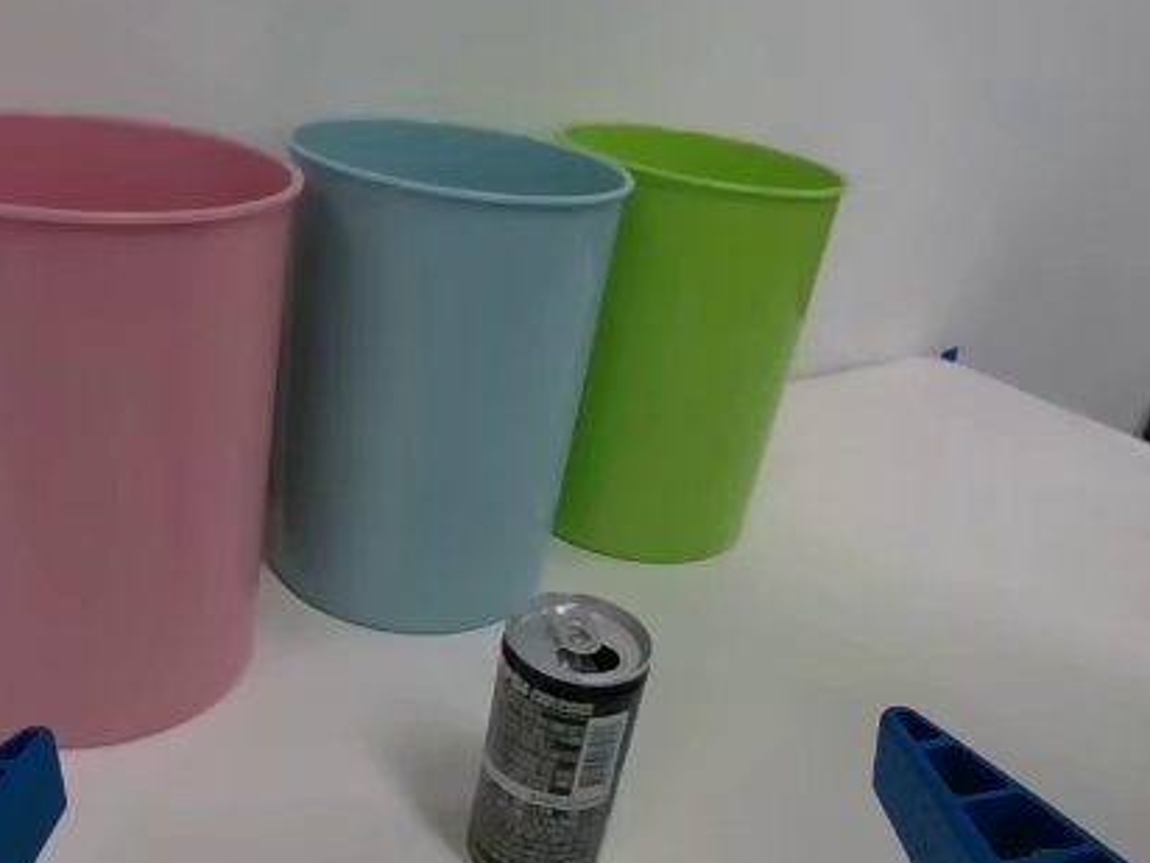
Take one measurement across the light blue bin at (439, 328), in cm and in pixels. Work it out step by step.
True span ≈ 26.7 cm
Edge pixels: (412, 629), (465, 126)
Apparent span = √((465 - 412)² + (629 - 126)²) = 506 px
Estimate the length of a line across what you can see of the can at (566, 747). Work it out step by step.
True span ≈ 4.8 cm
Edge pixels: (488, 733), (623, 758)
Apparent span = √((623 - 488)² + (758 - 733)²) = 137 px
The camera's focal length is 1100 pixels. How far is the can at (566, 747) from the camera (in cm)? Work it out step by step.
Distance from the camera = focal length × true span / apparent span = 1100 × 4.8 / 137 = 38.5 cm
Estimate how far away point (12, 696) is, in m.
0.430
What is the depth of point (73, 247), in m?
0.349
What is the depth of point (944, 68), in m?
0.869
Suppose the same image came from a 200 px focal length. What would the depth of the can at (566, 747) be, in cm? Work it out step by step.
Distance from the camera = focal length × true span / apparent span = 200 × 4.8 / 137 = 7.0 cm
